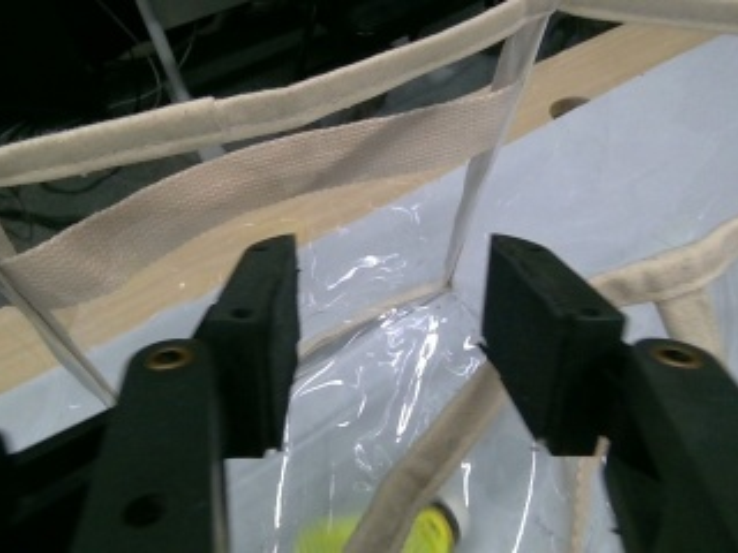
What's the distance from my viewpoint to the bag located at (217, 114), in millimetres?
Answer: About 125 mm
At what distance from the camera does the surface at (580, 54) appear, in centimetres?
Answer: About 52.1 cm
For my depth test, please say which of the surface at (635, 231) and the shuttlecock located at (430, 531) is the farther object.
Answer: The surface at (635, 231)
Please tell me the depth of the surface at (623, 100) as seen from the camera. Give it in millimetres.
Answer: About 440 mm
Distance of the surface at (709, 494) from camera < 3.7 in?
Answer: Yes
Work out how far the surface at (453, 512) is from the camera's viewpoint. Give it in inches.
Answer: About 9.6 in
